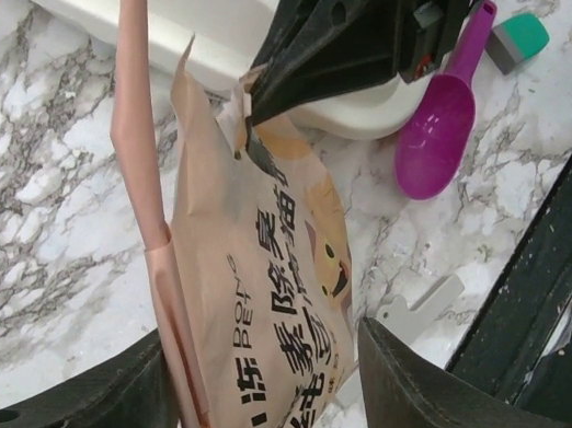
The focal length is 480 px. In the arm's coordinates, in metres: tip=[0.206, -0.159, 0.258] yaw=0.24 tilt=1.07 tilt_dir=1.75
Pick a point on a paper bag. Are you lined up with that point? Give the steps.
Paper bag: at (254, 263)
Spot straight below the gripper: (271, 329)
Gap right in the picture ≈ -0.005 m
Gap up in the picture ≈ 0.024 m
Picture right, in the arm's axes = (cos(yaw), sin(yaw)) = (cos(0.24), sin(0.24)) = (0.971, 0.238)
Picture up, in the arm's axes = (-sin(yaw), cos(yaw)) = (-0.238, 0.971)
Move = gap right × picture right + gap up × picture up = -0.005 × (0.971, 0.238) + 0.024 × (-0.238, 0.971) = (-0.011, 0.022) m
Goal = tip + move = (0.206, -0.159) + (-0.011, 0.022) = (0.195, -0.137) m
Distance to move = √((-0.011)² + 0.022²) = 0.025 m
Lined up (within 0.02 m)? 0.025 ≥ 0.02, so no
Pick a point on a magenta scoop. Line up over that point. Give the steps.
Magenta scoop: at (437, 128)
Spot straight below the gripper: (271, 329)
Gap right in the picture ≈ 0.161 m
Gap up in the picture ≈ 0.195 m
Picture right, in the arm's axes = (cos(yaw), sin(yaw)) = (cos(0.24), sin(0.24)) = (0.971, 0.238)
Picture up, in the arm's axes = (-sin(yaw), cos(yaw)) = (-0.238, 0.971)
Move = gap right × picture right + gap up × picture up = 0.161 × (0.971, 0.238) + 0.195 × (-0.238, 0.971) = (0.110, 0.228) m
Goal = tip + move = (0.206, -0.159) + (0.110, 0.228) = (0.316, 0.069) m
Distance to move = √(0.110² + 0.228²) = 0.253 m
Lined up to begin with (within 0.02 m)? 0.253 ≥ 0.02, so no
